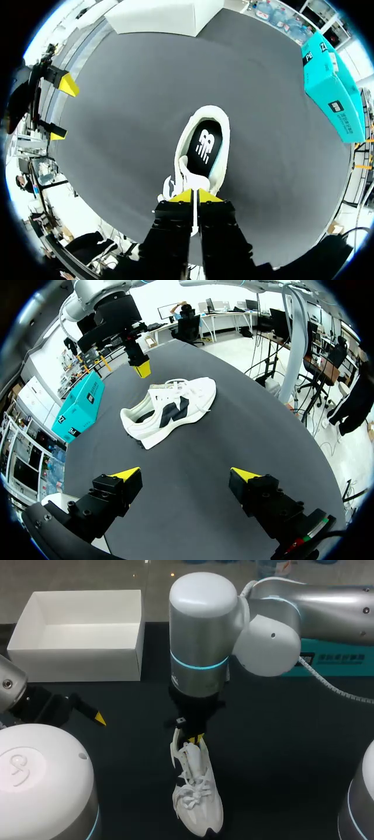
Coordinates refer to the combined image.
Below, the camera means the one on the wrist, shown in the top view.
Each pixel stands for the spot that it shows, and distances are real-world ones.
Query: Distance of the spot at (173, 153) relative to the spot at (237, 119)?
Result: ~16.5cm
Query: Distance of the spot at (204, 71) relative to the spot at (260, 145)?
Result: ~22.7cm
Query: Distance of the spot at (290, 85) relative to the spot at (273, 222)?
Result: ~42.0cm
